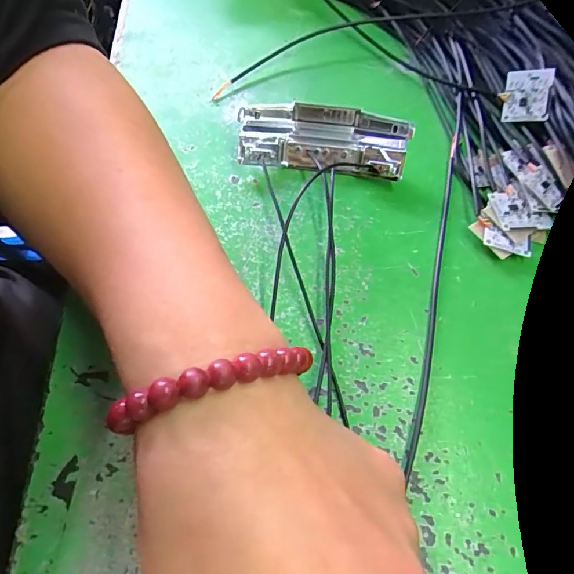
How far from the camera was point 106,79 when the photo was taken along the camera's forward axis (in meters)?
0.19

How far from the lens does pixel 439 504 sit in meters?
0.18

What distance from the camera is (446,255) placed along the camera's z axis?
235 millimetres

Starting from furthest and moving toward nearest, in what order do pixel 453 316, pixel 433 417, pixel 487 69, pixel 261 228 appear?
pixel 487 69 > pixel 261 228 > pixel 453 316 > pixel 433 417

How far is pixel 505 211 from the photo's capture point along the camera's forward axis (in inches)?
9.42

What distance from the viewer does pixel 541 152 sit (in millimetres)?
258

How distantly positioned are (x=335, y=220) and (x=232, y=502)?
0.17m

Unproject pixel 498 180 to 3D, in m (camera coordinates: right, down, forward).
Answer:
(0.124, -0.062, 0.256)

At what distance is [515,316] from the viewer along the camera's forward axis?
0.22m

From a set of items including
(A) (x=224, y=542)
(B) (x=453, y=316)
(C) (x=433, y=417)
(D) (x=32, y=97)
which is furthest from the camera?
(B) (x=453, y=316)

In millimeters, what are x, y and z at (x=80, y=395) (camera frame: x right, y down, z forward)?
(-96, 51, 205)

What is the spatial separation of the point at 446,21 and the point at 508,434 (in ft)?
0.92

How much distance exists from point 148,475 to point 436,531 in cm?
12.6

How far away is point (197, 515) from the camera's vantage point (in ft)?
0.35

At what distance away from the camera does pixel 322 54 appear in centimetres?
31.5

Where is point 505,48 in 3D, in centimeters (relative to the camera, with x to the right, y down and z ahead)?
(15.0, -16.3, 30.0)

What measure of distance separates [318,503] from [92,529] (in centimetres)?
11.5

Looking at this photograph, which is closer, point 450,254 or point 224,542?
point 224,542

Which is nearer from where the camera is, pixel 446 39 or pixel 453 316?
pixel 453 316

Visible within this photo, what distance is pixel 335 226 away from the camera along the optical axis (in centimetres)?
24.5

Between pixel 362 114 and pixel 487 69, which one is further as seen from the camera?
pixel 487 69

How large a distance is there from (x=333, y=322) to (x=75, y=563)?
0.484 ft

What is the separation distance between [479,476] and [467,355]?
0.05 metres
